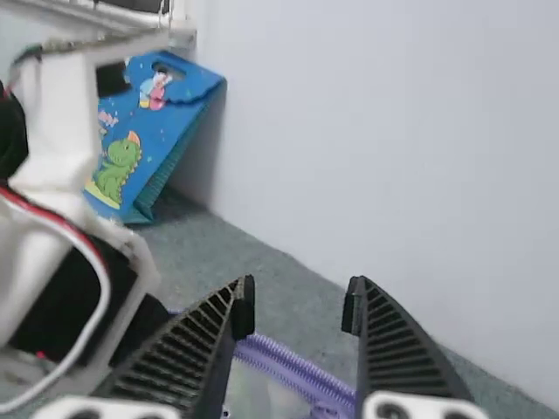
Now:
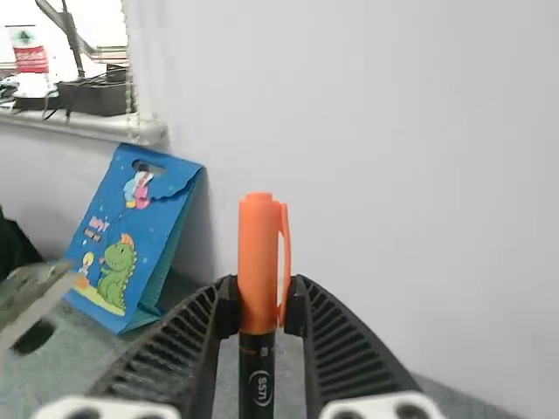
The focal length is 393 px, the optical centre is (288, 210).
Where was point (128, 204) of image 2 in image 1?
[142, 104]
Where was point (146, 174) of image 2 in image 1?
[165, 77]
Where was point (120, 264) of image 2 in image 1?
[122, 160]
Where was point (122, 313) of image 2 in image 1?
[117, 207]
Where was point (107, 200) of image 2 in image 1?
[120, 96]
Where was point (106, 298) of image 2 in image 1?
[103, 190]
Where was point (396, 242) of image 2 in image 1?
[402, 186]
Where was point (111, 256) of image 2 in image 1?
[115, 151]
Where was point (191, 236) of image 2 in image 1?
[197, 152]
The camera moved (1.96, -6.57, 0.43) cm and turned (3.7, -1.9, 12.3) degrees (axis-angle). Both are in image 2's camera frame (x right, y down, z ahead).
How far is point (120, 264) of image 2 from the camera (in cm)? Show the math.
Same point in image 1: (122, 160)
Lens distortion: small
Corrected for the turn = (122, 160) rotated by (-3.7, 1.9, -12.3) degrees = (134, 220)
Disparity in y = 220 - 264 = -44 px
Pixels from centre = 220 - 210 = 10 px
Depth = (focal length * move down - pixels from centre * move ahead) / disparity = (393 * (-6.57) - 10 * 0.43) / (-44) = (-2582.01 - 4.3) / (-44) = -2586.31 / (-44) = 58.8 cm
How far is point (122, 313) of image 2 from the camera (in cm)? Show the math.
Same point in image 1: (117, 207)
Lens distortion: small
Corrected for the turn = (117, 207) rotated by (-3.7, 1.9, -12.3) degrees = (137, 267)
Disparity in y = 267 - 313 = -46 px
Pixels from centre = 267 - 210 = 57 px
Depth = (focal length * move down - pixels from centre * move ahead) / disparity = (393 * (-6.57) - 57 * 0.43) / (-46) = (-2582.01 - 24.51) / (-46) = -2606.52 / (-46) = 56.7 cm
